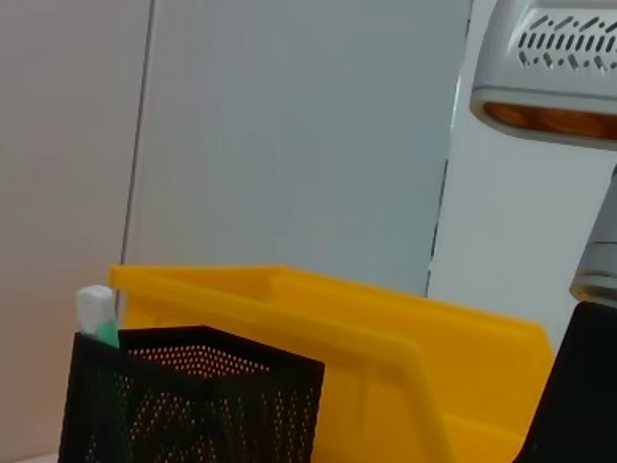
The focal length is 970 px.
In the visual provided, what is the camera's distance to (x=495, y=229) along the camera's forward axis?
910 millimetres

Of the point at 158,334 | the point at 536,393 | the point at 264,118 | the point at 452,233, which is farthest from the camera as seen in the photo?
the point at 452,233

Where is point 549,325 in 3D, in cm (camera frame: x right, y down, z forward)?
(22.5, 8.8, 89.3)

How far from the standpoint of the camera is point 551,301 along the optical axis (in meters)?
0.893

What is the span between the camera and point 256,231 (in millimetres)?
697

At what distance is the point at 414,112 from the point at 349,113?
10.7 cm

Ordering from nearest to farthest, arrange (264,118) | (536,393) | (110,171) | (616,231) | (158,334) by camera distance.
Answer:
(616,231)
(158,334)
(536,393)
(110,171)
(264,118)

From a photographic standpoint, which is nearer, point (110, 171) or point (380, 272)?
point (110, 171)

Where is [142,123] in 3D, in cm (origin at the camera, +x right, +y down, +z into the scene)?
(-9.9, -6.5, 59.0)

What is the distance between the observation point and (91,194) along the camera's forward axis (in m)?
0.566

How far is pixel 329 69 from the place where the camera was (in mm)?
742

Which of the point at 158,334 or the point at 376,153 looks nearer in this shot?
the point at 158,334

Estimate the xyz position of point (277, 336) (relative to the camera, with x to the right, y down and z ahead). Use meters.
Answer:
(-0.014, 0.048, 0.438)

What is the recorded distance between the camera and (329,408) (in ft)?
1.395

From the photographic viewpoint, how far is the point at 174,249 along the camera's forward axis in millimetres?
629

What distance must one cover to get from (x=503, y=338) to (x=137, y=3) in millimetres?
283

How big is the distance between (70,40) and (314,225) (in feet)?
0.893

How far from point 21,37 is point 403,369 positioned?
26.9 centimetres

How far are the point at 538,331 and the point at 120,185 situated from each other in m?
0.258

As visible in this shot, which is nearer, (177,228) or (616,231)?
(616,231)

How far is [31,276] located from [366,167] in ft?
1.123

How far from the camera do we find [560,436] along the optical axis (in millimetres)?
270

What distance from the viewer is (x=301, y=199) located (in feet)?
2.413
